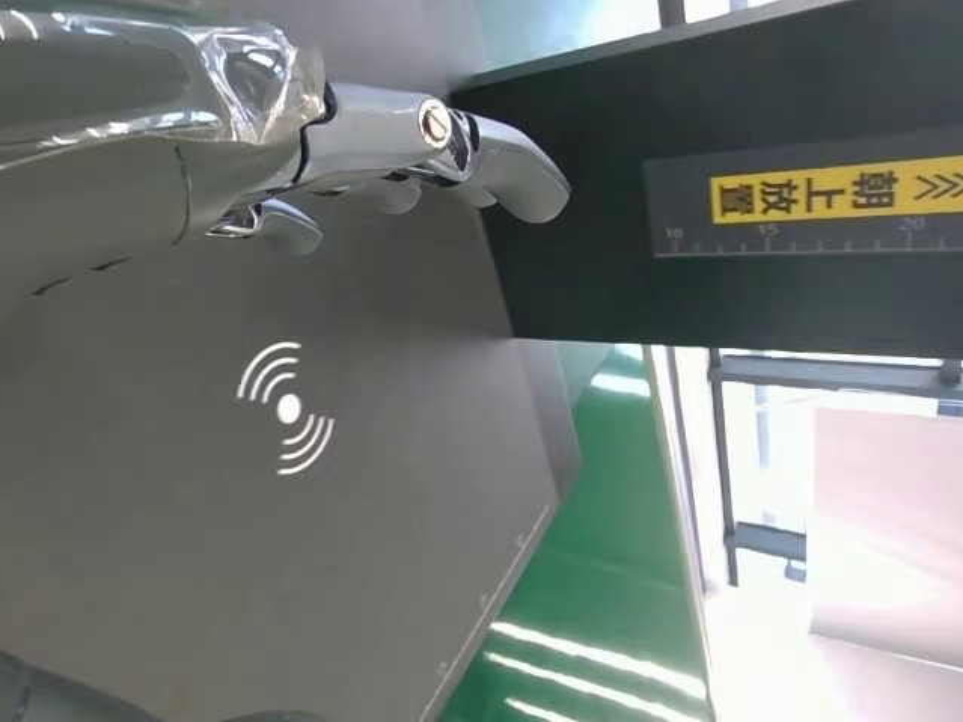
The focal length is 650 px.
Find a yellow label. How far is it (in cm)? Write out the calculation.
Location: (936, 186)
Edge pixels: (854, 166), (858, 215)
Apparent span = sqrt((858 - 854)**2 + (215 - 166)**2) = 49 px
Actual span ~ 1.9 cm
Depth = focal length * actual span / apparent span = 650 * 1.9 / 49 = 25.2 cm
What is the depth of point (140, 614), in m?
0.207
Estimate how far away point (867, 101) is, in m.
0.230
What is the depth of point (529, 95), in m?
0.303
